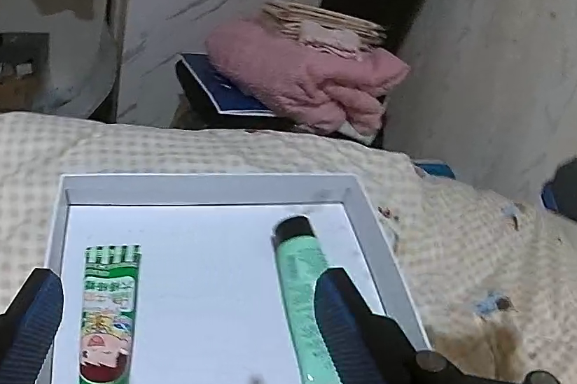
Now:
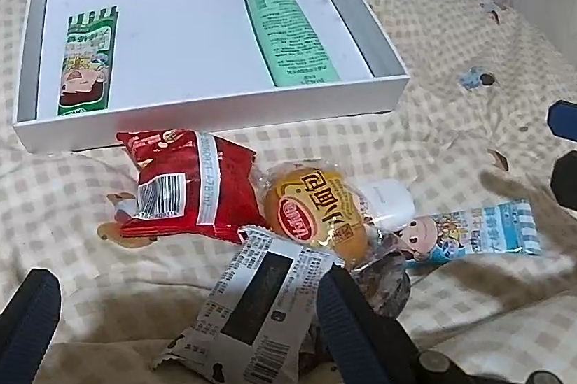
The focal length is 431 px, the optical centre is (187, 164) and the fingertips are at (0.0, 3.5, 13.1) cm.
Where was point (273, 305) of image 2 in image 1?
out of view
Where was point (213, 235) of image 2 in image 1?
out of view
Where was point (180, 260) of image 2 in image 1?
out of view
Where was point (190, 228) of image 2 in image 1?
out of view
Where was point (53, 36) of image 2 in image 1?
[71, 272]
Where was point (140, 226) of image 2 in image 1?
out of view
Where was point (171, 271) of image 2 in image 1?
out of view
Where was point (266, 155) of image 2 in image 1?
out of view
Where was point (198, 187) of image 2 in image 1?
out of view
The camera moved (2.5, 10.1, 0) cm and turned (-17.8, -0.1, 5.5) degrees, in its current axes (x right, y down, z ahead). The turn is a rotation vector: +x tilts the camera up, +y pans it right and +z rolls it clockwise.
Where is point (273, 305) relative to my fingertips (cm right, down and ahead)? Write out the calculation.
In image 1: out of view, so can't triangulate
Estimated depth: about 17.7 cm
Right of the camera: about 3.7 cm
Down from the camera: about 6.2 cm
From the fingertips = (right, down, depth) - fingertips = (3.7, 6.2, 17.7) - (0.0, 3.5, 13.1) = (3.7, 2.7, 4.6) cm
Between the fingers? no
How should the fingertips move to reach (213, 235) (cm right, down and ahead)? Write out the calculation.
In image 1: out of view, so can't triangulate
Estimated depth: about 22.4 cm
Right of the camera = (x - centre x) * depth / focal length = (213 - 187) * 22.4 / 431 = 1.4 cm
Down from the camera = (y - centre y) * depth / focal length = (235 - 164) * 22.4 / 431 = 3.7 cm
From the fingertips = (right, down, depth) - fingertips = (1.4, 3.7, 22.4) - (0.0, 3.5, 13.1) = (1.4, 0.2, 9.3) cm
Between the fingers? no
